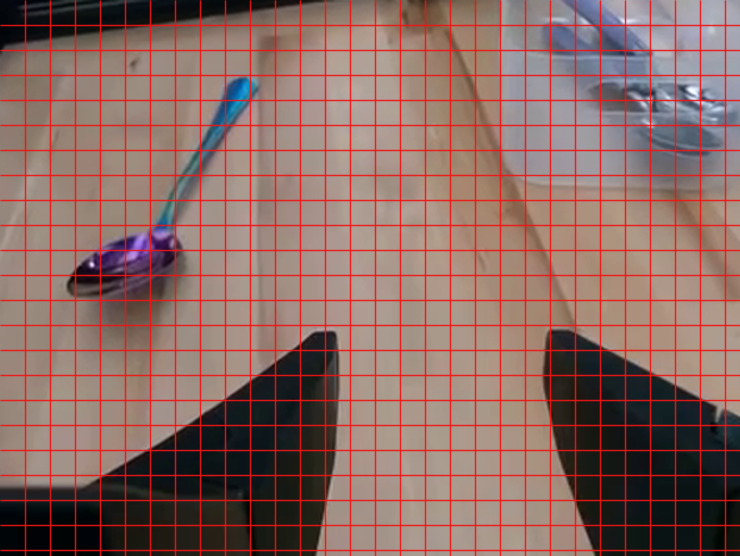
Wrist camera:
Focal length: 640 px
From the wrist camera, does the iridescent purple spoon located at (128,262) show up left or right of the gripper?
Left.
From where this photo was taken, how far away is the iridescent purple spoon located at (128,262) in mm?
297 mm.
